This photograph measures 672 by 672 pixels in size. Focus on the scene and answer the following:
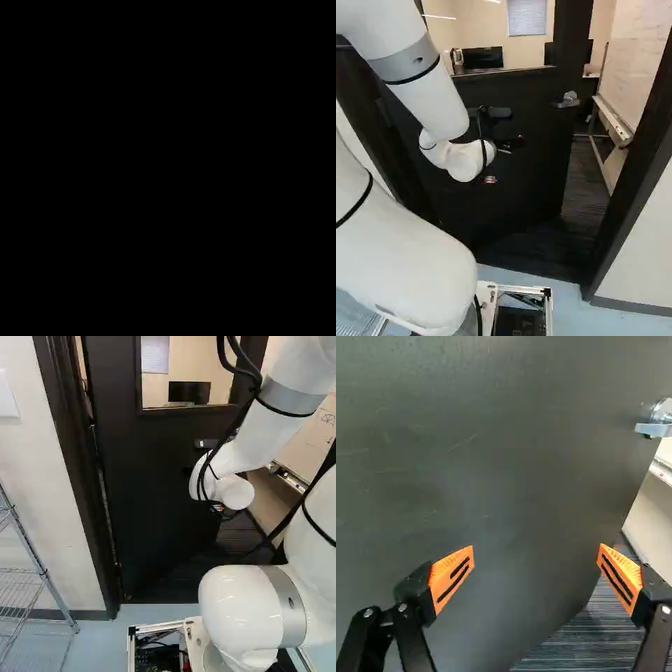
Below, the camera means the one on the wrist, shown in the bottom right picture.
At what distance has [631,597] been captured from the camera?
0.342 feet

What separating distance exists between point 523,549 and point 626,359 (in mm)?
372

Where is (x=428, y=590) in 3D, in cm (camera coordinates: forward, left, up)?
(12.1, 5.1, -5.9)

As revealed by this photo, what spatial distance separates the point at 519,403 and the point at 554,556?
0.371 metres

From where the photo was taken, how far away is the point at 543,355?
19.0 cm

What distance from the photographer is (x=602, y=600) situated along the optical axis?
917 mm

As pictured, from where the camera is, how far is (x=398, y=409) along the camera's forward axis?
168 mm

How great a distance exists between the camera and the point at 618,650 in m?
0.711

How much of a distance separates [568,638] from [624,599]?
3.161ft

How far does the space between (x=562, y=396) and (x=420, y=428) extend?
7.06 inches

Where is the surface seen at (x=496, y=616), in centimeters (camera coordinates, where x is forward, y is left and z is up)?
(45.3, 2.0, -31.1)

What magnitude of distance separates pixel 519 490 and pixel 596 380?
197 mm

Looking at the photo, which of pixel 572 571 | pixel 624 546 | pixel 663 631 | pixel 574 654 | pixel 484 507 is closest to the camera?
pixel 663 631

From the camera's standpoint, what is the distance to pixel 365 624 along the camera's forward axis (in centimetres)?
10.3

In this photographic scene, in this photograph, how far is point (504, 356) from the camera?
0.178 metres

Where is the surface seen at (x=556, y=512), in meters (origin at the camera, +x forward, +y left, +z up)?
(0.342, -0.111, -0.017)

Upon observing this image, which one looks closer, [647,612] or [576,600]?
[647,612]

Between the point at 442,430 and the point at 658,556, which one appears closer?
the point at 442,430

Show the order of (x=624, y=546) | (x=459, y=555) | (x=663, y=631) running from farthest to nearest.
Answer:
1. (x=624, y=546)
2. (x=459, y=555)
3. (x=663, y=631)

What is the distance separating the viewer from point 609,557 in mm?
139

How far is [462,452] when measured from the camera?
0.685 ft

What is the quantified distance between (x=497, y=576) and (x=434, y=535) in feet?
0.588
